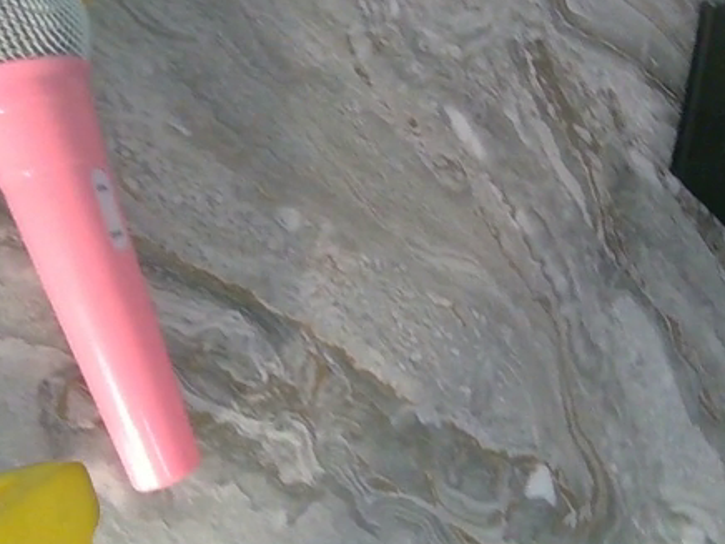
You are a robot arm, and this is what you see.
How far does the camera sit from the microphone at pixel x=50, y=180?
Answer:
Close to 8 in.
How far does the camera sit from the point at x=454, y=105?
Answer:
Close to 13 in.
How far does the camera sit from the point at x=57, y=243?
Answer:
Close to 8 in.
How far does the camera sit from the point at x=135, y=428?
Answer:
Close to 8 in.
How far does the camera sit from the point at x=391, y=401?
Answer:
Close to 11 in.
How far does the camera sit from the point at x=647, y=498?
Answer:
Close to 14 in.
